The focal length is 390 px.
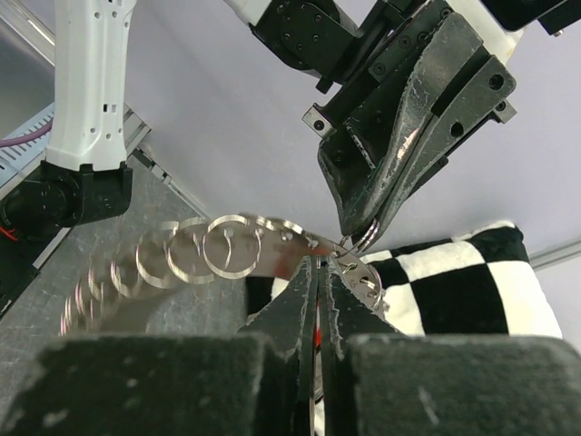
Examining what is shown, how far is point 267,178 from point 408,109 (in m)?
0.638

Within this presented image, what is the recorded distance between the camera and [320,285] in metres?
0.112

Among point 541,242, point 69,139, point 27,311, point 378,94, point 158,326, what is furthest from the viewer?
point 541,242

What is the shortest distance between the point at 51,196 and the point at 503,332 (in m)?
0.697

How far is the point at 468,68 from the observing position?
18.8 cm

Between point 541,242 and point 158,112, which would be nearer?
point 158,112

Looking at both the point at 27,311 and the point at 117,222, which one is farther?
the point at 117,222

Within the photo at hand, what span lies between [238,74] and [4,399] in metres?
0.535

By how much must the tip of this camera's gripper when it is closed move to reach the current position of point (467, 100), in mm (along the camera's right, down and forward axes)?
(76, -75, 37)

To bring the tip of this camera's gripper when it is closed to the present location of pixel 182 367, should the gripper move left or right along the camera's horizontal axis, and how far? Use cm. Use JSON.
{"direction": "left", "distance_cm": 2.0}

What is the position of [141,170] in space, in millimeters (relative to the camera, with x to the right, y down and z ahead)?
(-259, -83, 708)

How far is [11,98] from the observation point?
1.844ft

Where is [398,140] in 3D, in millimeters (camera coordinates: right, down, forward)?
(48, -34, 171)

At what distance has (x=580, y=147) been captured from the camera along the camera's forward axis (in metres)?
0.684

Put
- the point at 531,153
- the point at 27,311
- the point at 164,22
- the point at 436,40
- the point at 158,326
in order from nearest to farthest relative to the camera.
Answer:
the point at 436,40, the point at 27,311, the point at 158,326, the point at 164,22, the point at 531,153

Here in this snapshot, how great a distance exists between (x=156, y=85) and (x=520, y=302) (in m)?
0.753

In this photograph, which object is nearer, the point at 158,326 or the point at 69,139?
the point at 69,139

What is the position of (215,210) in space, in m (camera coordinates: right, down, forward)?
(-0.154, -0.016, 0.838)

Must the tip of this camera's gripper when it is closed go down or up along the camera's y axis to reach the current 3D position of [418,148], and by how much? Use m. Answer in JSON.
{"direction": "up", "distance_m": 0.049}

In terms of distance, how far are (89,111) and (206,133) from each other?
35.6 centimetres

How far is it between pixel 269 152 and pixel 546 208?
0.590m

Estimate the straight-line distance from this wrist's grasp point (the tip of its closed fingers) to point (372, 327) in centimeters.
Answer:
6.9

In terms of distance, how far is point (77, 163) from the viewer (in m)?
0.414

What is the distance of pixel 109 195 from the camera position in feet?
1.485

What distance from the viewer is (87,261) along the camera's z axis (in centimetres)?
55.1

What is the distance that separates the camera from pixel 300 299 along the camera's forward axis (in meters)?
0.099

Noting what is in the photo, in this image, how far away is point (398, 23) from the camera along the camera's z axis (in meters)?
0.268
